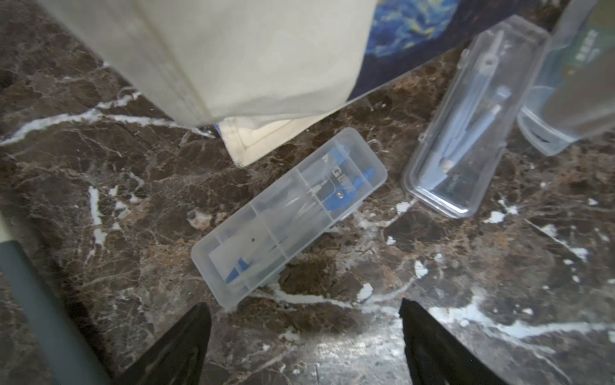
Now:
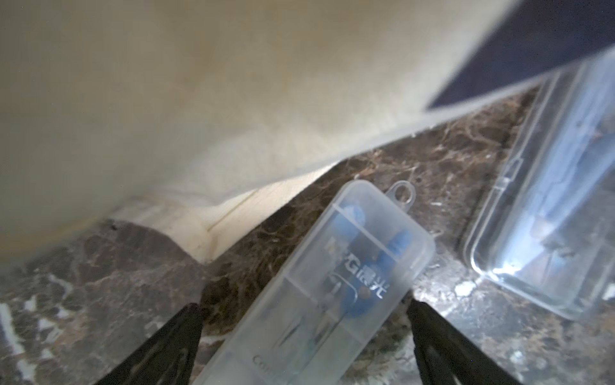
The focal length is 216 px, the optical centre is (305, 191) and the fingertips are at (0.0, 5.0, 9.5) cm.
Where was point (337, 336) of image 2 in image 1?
[318, 213]
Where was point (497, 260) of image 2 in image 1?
[419, 180]
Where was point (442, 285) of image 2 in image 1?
[388, 202]
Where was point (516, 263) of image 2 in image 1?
[431, 183]
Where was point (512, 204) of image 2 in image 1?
[432, 149]
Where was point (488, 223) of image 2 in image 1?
[418, 162]
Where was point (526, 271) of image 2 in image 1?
[437, 189]
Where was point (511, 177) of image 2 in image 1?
[430, 134]
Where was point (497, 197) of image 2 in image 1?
[424, 147]
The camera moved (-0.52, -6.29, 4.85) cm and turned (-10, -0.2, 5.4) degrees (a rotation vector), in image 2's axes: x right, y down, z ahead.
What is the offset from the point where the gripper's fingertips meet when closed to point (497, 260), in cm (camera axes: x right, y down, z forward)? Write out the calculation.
Match in image 1: (419, 180)
Lens distortion: small
Corrected for the turn = (419, 180) rotated by (10, 0.2, -5.4) degrees = (420, 130)
Disparity in y = 130 - 260 = -130 px
Pixels from centre = 130 - 191 = -61 px
Depth = (focal length * move down - pixels from centre * move ahead) / disparity = (216 * (-6.29) - (-61) * 4.85) / (-130) = (-1358.64 - (-295.85)) / (-130) = -1062.79 / (-130) = 8.2 cm
Right of the camera ≈ 7.3 cm
Down from the camera ≈ 2.4 cm
From the fingertips = (right, down, depth) - fingertips = (7.3, 2.4, 8.2) - (0.0, 5.0, 9.5) = (7.3, -2.6, -1.3) cm
If I closed now, would that point be between the fingertips? no
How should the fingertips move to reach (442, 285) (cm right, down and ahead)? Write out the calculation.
Match in image 1: (388, 202)
Lens distortion: small
Corrected for the turn = (388, 202) rotated by (10, 0.2, -5.4) degrees = (389, 156)
Disparity in y = 156 - 285 = -129 px
Pixels from centre = 156 - 191 = -35 px
Depth = (focal length * move down - pixels from centre * move ahead) / disparity = (216 * (-6.29) - (-35) * 4.85) / (-129) = (-1358.64 - (-169.75)) / (-129) = -1188.89 / (-129) = 9.2 cm
Right of the camera ≈ 5.9 cm
Down from the camera ≈ 3.7 cm
From the fingertips = (right, down, depth) - fingertips = (5.9, 3.7, 9.2) - (0.0, 5.0, 9.5) = (5.9, -1.3, -0.3) cm
If I closed now, would that point be between the fingertips? no
